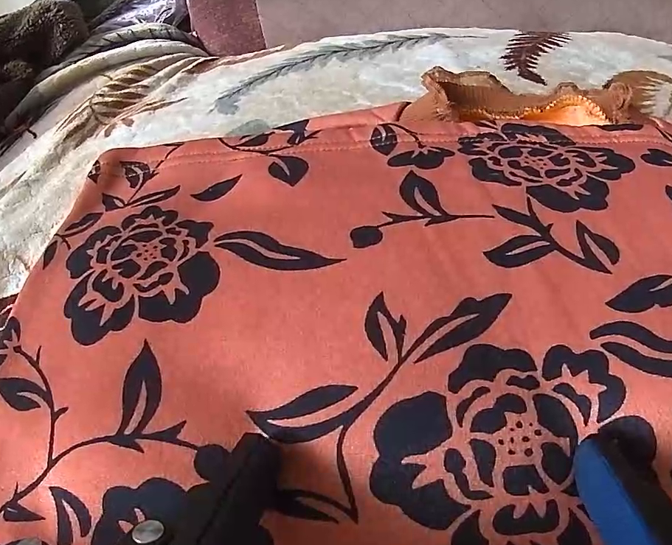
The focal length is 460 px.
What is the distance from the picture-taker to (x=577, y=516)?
0.08 metres

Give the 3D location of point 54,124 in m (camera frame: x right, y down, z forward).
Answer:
(-0.304, -0.161, 0.395)

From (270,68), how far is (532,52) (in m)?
0.23

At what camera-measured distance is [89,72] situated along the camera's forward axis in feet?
1.45

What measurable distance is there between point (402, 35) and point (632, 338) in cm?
39.0

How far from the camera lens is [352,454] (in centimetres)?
10.8

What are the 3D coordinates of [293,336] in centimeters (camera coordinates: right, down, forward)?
(-1.3, 1.9, 13.5)

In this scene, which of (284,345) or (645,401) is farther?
(284,345)

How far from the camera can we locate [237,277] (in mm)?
156

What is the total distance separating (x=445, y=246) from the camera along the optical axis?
0.491ft

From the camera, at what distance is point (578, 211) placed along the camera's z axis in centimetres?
15.3

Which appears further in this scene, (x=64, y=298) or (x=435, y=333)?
(x=64, y=298)

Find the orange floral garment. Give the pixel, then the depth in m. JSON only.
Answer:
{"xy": [462, 284], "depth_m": 0.137}

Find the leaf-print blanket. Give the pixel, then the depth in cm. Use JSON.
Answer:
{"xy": [350, 57], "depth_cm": 37.0}

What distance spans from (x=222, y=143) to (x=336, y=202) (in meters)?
0.09

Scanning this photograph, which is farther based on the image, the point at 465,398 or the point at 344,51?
the point at 344,51

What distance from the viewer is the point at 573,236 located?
0.472ft

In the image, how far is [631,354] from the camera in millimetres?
109

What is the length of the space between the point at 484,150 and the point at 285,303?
0.384 ft
